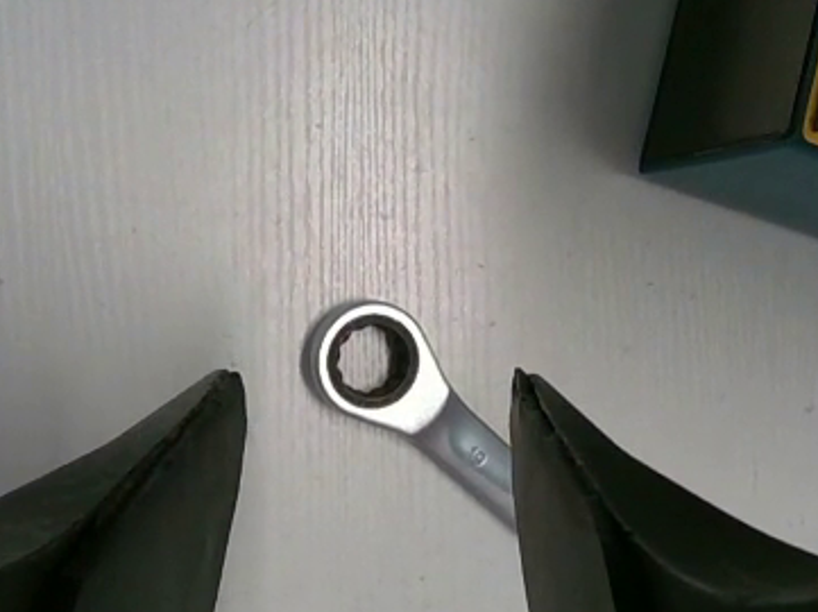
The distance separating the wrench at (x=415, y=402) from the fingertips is 0.128 meters.
